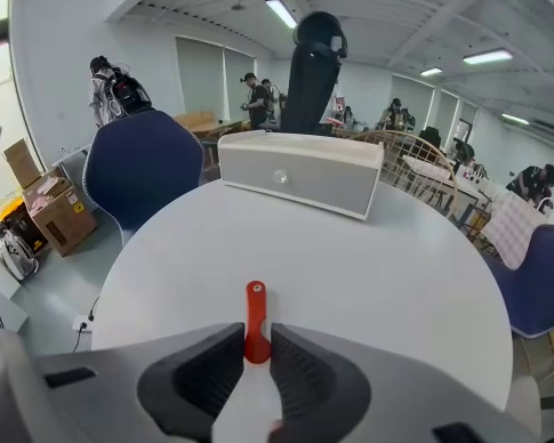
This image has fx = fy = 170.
<question>How far does the point at (272,240) lie from the point of view of this shot (centimeters)?</question>
<answer>18.8</answer>
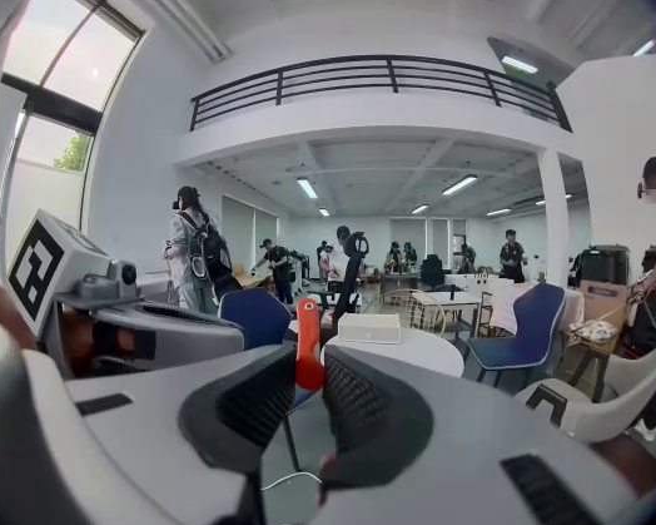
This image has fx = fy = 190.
<question>How far does the point at (372,100) lie from the point of view of this shot (centimeters)?</question>
<answer>170.9</answer>
